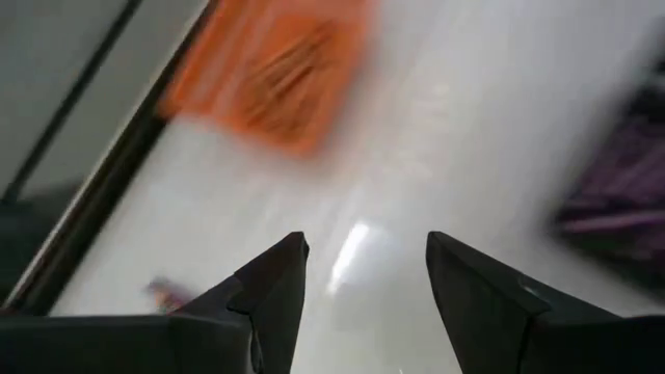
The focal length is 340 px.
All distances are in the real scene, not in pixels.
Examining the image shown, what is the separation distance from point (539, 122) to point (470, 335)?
220 millimetres

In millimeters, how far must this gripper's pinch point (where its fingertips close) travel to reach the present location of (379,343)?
141

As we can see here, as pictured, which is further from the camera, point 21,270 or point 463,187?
point 21,270

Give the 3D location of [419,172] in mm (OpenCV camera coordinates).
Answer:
(62, -12, 249)

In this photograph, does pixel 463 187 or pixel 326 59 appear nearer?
pixel 463 187

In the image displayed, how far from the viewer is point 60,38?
4.640ft

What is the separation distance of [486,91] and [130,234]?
306mm

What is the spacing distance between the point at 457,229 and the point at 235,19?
0.776ft

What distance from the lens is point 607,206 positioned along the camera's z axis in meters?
0.213

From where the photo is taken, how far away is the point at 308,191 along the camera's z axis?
10.21 inches

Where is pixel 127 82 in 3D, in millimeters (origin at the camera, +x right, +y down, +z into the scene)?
(-808, -416, 1293)

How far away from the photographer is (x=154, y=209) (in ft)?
0.908

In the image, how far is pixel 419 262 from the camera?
0.232 m

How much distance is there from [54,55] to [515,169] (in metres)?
1.838

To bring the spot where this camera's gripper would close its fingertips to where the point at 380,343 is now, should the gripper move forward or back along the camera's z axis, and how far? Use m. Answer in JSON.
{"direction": "forward", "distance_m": 0.113}

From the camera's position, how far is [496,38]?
0.878 feet

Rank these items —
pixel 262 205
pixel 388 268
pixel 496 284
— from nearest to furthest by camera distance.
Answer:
pixel 496 284 → pixel 388 268 → pixel 262 205

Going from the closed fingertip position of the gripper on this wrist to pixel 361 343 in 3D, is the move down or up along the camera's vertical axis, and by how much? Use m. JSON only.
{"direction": "down", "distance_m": 0.084}

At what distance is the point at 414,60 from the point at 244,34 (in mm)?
143

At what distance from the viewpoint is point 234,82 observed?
281 millimetres

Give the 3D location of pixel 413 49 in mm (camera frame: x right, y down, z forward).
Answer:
(64, -117, 278)

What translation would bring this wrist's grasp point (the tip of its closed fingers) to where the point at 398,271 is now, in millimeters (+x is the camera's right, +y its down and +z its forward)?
(33, 38, 123)

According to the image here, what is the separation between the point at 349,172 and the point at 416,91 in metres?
0.085

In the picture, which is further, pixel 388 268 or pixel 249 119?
pixel 249 119

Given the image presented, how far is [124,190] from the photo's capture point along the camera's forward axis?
11.29 inches

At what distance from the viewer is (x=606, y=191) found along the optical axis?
21.5 cm

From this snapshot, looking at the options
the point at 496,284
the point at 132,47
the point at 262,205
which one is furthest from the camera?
the point at 132,47
